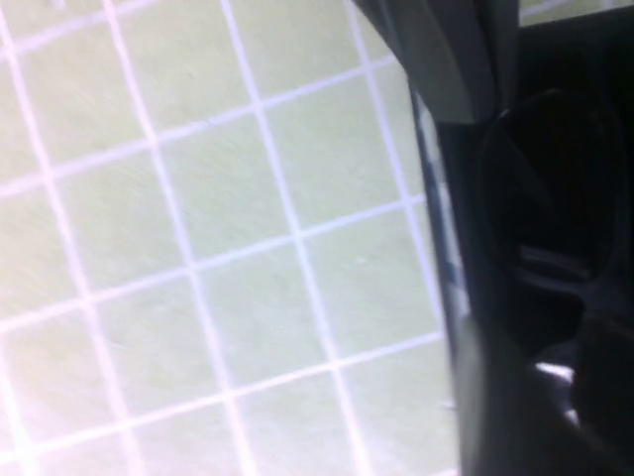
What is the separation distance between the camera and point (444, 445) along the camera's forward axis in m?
0.212

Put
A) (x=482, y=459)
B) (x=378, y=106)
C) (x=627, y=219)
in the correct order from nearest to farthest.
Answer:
(x=482, y=459), (x=627, y=219), (x=378, y=106)

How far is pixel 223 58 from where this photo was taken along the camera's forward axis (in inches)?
8.51

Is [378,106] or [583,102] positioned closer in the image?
[583,102]

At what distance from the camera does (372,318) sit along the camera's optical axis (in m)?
0.213

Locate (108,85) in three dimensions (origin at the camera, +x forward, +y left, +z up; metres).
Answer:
(0.219, 0.075, 0.060)

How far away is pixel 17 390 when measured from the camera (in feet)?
0.740

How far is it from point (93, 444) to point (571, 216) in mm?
183

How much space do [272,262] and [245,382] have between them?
45 millimetres

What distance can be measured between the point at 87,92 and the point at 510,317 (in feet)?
0.544

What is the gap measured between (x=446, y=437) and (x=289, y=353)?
0.204 feet

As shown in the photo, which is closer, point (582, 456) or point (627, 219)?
point (582, 456)

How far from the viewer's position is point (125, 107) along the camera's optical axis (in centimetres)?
21.9

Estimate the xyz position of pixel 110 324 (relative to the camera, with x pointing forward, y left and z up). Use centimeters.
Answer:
(22.2, 7.5, -2.7)

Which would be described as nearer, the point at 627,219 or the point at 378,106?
the point at 627,219

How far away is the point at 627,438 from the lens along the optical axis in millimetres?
103

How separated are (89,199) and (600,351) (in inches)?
7.01

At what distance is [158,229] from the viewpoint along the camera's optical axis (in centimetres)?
21.9

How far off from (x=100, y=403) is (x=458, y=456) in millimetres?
130

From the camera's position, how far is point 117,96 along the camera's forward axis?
0.219m

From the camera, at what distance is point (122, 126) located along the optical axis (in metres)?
0.219

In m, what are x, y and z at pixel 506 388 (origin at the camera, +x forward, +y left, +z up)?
(0.086, -0.027, -0.020)

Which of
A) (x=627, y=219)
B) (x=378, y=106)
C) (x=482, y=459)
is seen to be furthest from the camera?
(x=378, y=106)
